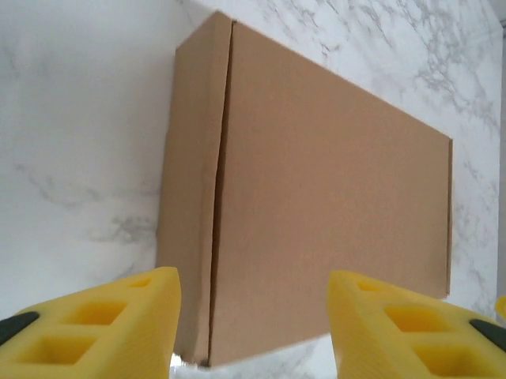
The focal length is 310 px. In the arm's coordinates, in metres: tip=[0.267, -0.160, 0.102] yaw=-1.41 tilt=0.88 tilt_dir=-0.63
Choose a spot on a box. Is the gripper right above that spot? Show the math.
Box: pixel (317, 206)
Going straight down, the gripper lands at: (143, 249)
Offset right in the picture: about 0.082 m
Offset up in the picture: about 0.025 m
Picture right, in the arm's axes = (cos(yaw), sin(yaw)) = (cos(-1.41), sin(-1.41)) = (0.160, -0.987)
Picture up, in the arm's axes = (-sin(yaw), cos(yaw)) = (0.987, 0.160)
Move = offset right * picture right + offset up * picture up = 0.082 * (0.160, -0.987) + 0.025 * (0.987, 0.160) = (0.038, -0.077) m
New position = tip + move = (0.267, -0.160) + (0.038, -0.077) = (0.305, -0.237) m
Distance to move = sqrt(0.038^2 + (-0.077)^2) = 0.086 m
Lined up (within 0.02 m)? 0.086 >= 0.02, so no
